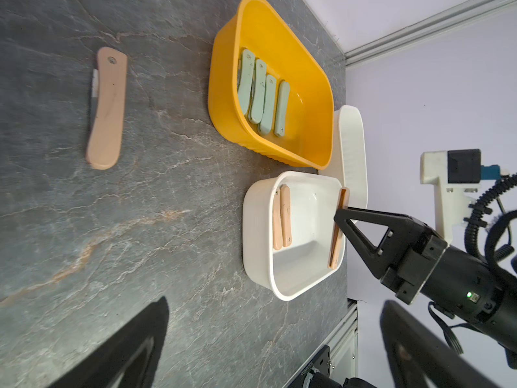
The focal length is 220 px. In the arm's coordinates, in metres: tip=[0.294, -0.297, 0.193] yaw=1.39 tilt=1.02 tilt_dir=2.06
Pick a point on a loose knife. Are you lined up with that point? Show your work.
Loose knife: at (106, 110)
Where the gripper would land if lowered vertically: (119, 261)
Error right in the picture ≈ -0.020 m
Error up in the picture ≈ 0.122 m
Picture right, in the arm's axes = (cos(yaw), sin(yaw)) = (cos(1.39), sin(1.39)) = (0.180, 0.984)
Picture up, in the arm's axes = (-sin(yaw), cos(yaw)) = (-0.984, 0.180)
Move = error right · picture right + error up · picture up = -0.020 · (0.180, 0.984) + 0.122 · (-0.984, 0.180) = (-0.124, 0.002) m
Target = tip + move = (0.294, -0.297) + (-0.124, 0.002) = (0.170, -0.295) m
Distance to move = √((-0.124)² + 0.002²) = 0.124 m
Lined up (within 0.02 m)? 0.124 ≥ 0.02, so no
